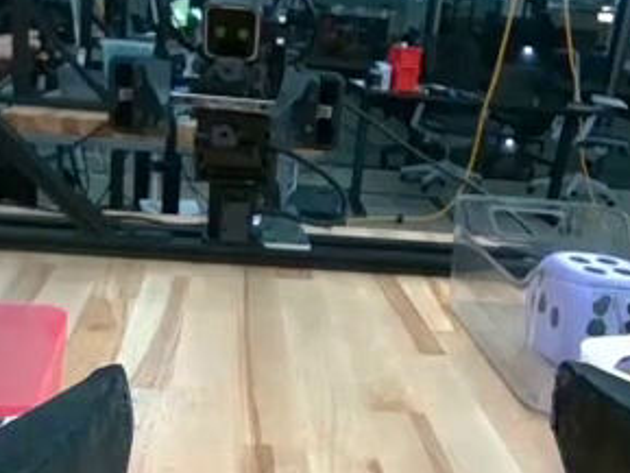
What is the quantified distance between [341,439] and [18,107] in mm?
1528

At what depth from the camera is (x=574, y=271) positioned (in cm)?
55.8

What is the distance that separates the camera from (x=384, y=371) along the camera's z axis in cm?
54.4

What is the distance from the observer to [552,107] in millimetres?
4590

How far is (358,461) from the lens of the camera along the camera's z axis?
0.424 m

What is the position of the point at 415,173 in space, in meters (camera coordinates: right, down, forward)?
(0.622, -0.387, 4.519)

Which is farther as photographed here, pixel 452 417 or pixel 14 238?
pixel 14 238

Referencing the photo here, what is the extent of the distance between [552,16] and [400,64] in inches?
44.00

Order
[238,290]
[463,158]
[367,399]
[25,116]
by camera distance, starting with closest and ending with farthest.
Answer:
1. [367,399]
2. [238,290]
3. [25,116]
4. [463,158]

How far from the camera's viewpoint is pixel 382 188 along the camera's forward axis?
4.482 m

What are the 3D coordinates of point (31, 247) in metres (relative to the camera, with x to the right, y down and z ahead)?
(-0.294, 0.012, 0.730)

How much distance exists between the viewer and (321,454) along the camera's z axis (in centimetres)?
42.7

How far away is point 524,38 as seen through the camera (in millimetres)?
4516

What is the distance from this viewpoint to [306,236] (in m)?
0.793

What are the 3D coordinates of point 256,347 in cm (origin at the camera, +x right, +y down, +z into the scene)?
(-4.7, 8.9, 56.3)

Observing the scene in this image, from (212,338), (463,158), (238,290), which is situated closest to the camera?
(212,338)

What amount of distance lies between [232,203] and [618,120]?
457.0 cm

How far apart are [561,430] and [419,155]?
4.426 meters

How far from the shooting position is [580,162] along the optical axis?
479.8 cm

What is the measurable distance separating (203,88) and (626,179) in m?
4.788

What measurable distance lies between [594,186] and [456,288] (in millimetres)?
4477

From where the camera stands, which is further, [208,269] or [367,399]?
[208,269]

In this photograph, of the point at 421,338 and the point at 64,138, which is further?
the point at 64,138
